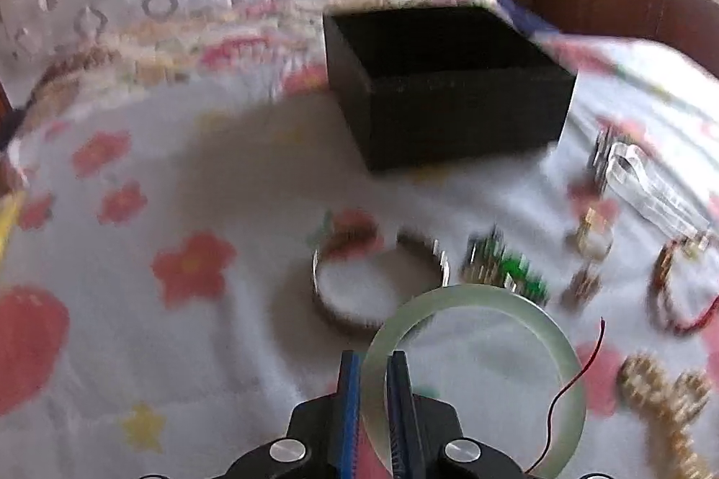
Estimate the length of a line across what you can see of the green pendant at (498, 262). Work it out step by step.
True size ≈ 3.8 cm
Opposite edges: (466, 252), (540, 275)
Size in the image = sqrt((540 - 466)^2 + (275 - 252)^2) = 77 px
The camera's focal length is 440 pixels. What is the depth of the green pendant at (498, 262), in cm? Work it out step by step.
Depth = focal length * true size / size in the image = 440 * 3.8 / 77 = 21.7 cm
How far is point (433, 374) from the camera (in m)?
0.171
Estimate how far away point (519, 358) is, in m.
0.174
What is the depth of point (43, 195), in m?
0.246
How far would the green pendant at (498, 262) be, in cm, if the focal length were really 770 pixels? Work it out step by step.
Depth = focal length * true size / size in the image = 770 * 3.8 / 77 = 38.0 cm
